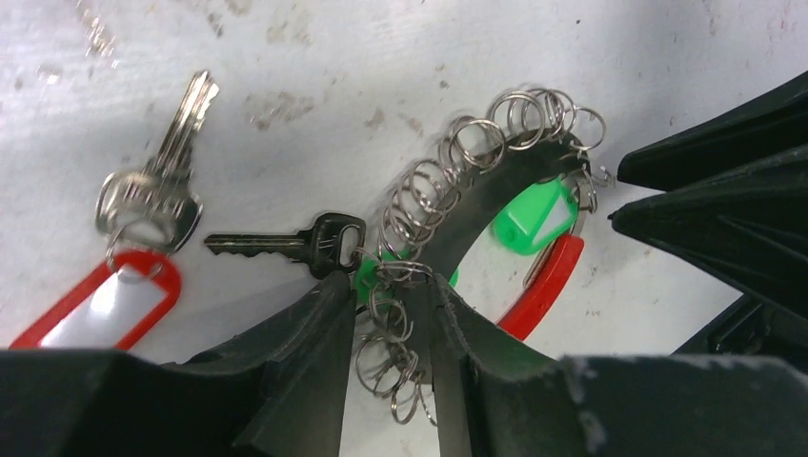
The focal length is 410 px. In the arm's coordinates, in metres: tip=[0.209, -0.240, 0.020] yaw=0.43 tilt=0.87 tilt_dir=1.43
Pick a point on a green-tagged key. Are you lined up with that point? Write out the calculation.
Green-tagged key: pixel (539, 214)
Where the gripper would land if it went straight down: (376, 274)
Error right in the picture ≈ 0.082 m
Error up in the picture ≈ 0.018 m
Picture right, in the arm's axes = (cos(yaw), sin(yaw)) = (cos(0.43), sin(0.43)) = (0.909, 0.417)
Picture up, in the arm's axes = (-sin(yaw), cos(yaw)) = (-0.417, 0.909)
Move = error right × picture right + error up × picture up = 0.082 × (0.909, 0.417) + 0.018 × (-0.417, 0.909) = (0.067, 0.051) m
New position = tip + move = (0.209, -0.240) + (0.067, 0.051) = (0.276, -0.189) m
Distance to move = √(0.067² + 0.051²) = 0.084 m
Lined up (within 0.02 m)? 0.084 ≥ 0.02, so no
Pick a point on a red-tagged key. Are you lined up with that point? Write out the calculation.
Red-tagged key: pixel (116, 304)
Where the gripper would land if it went straight down: (376, 274)
Error right in the picture ≈ -0.082 m
Error up in the picture ≈ 0.003 m
Picture right, in the arm's axes = (cos(yaw), sin(yaw)) = (cos(0.43), sin(0.43)) = (0.909, 0.417)
Picture up, in the arm's axes = (-sin(yaw), cos(yaw)) = (-0.417, 0.909)
Move = error right × picture right + error up × picture up = -0.082 × (0.909, 0.417) + 0.003 × (-0.417, 0.909) = (-0.076, -0.031) m
New position = tip + move = (0.209, -0.240) + (-0.076, -0.031) = (0.133, -0.271) m
Distance to move = √((-0.076)² + (-0.031)²) = 0.082 m
Lined up (within 0.02 m)? 0.082 ≥ 0.02, so no
